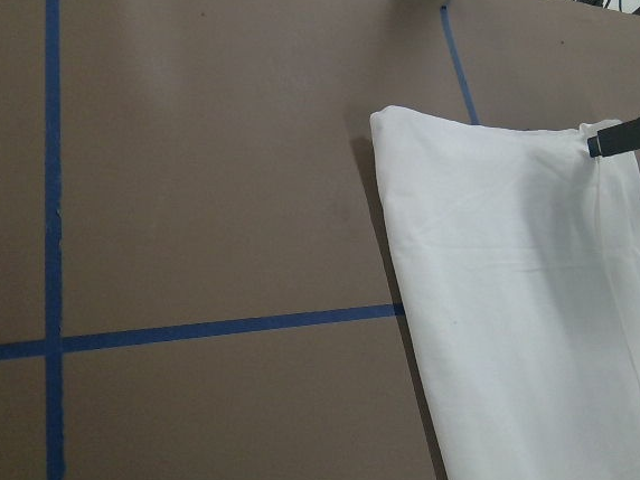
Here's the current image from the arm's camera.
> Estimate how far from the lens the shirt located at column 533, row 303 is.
48.1 cm
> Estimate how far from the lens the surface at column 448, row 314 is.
44.0 cm
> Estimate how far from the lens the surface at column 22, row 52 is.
39.6 cm
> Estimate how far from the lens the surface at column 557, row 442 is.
43.6 cm
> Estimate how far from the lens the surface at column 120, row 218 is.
37.8 cm
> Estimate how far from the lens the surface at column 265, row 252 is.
40.9 cm
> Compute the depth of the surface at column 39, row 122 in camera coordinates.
38.2 cm
